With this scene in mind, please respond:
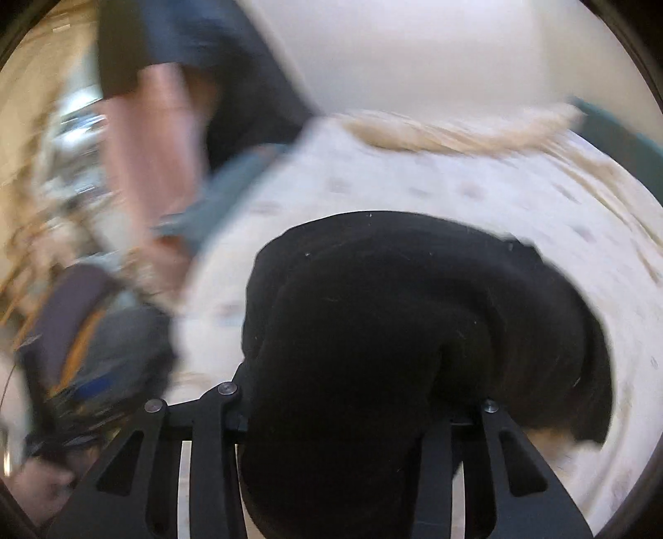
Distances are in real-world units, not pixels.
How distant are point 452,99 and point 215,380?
1.643 metres

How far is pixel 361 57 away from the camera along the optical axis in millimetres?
1026

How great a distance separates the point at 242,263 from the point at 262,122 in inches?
23.06

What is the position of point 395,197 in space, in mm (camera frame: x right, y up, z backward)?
(189, 196, -613)

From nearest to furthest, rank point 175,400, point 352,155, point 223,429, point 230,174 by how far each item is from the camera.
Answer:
1. point 223,429
2. point 175,400
3. point 230,174
4. point 352,155

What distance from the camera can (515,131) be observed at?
1.965 feet

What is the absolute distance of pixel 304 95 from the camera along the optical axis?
126.6 centimetres

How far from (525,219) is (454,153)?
0.429 m

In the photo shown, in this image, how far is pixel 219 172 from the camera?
641mm

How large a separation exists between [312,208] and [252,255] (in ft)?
0.692

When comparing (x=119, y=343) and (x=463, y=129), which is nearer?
(x=119, y=343)

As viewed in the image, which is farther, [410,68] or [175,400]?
[410,68]

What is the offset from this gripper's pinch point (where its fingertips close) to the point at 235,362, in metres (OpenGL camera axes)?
(-0.152, -0.115, -0.276)

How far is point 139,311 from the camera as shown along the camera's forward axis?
0.483 m

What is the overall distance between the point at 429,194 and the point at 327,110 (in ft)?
3.634

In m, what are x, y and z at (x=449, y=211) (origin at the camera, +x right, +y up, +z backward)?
(0.284, 0.141, -0.507)

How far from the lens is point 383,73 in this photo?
107.3 cm

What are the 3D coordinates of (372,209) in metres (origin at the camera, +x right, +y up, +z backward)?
(0.124, 0.161, -0.603)

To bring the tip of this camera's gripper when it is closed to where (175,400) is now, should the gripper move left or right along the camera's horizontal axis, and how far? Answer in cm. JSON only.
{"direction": "left", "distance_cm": 26.6}

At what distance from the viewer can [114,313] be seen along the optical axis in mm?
487

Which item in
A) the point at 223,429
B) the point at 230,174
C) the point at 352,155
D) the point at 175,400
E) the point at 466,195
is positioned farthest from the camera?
the point at 352,155

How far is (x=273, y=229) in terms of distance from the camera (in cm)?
60.6

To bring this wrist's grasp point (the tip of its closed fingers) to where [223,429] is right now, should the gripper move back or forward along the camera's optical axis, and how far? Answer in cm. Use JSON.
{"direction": "back", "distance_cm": 6.6}

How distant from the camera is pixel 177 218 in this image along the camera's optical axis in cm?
49.8

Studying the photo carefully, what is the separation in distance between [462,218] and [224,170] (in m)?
0.630

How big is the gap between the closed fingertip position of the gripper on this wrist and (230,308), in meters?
0.413

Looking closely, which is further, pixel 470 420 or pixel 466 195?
pixel 466 195
